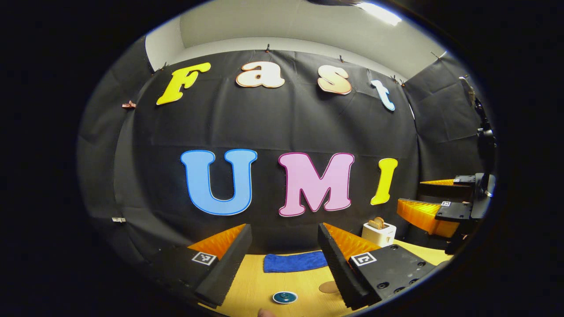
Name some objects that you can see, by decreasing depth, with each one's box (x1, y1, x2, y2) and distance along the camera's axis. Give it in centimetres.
- yellow letter I: [370, 158, 398, 205], 63.8 cm
- pink letter M: [279, 152, 354, 217], 57.8 cm
- blue towel: [263, 251, 327, 273], 54.3 cm
- blue letter U: [180, 149, 257, 215], 49.2 cm

